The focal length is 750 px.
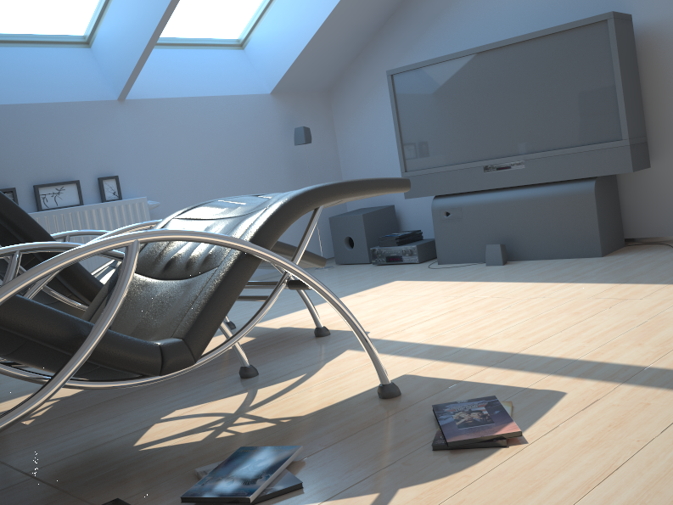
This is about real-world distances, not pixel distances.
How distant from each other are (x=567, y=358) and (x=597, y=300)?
0.93 metres

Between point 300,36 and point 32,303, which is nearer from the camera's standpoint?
point 32,303

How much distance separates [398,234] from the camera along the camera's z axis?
582 cm

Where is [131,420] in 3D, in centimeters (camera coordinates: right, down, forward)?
(-72, 58, 266)

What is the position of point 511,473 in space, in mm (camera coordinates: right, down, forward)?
(400, 504, 1733)

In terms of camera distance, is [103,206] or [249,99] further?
[249,99]

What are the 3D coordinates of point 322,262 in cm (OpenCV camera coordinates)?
(-7, 5, 370)

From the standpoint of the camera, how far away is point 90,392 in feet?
10.4

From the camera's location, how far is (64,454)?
2393mm

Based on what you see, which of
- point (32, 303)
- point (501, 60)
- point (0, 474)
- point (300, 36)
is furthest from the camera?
point (300, 36)

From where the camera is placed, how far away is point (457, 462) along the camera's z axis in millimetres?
1840

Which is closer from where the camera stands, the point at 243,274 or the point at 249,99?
the point at 243,274

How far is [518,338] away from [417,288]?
62.7 inches

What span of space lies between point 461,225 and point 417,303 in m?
1.36

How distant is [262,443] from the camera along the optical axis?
86.7 inches

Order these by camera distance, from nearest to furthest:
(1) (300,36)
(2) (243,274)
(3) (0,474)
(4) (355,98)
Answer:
(2) (243,274) < (3) (0,474) < (1) (300,36) < (4) (355,98)

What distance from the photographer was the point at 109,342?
6.07 ft

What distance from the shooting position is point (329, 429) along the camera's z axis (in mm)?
2227

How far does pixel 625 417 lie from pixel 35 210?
13.2ft

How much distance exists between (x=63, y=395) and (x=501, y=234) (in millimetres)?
2998

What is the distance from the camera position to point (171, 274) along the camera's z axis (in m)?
2.38

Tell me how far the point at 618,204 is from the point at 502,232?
753 millimetres

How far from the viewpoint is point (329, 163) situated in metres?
6.67
